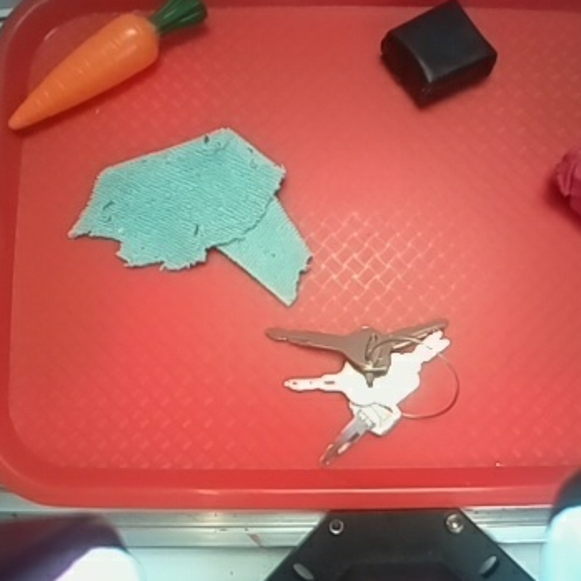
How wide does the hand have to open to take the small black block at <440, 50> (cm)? Approximately 5.0 centimetres.
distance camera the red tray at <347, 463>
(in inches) It's 11.3 inches away.
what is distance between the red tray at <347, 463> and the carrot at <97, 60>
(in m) I get 0.251 metres.
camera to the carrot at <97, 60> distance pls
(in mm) Roughly 280 millimetres.
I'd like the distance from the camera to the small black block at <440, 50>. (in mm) Maybe 286 millimetres.
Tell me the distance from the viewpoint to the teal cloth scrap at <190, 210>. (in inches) About 11.3 inches from the camera.
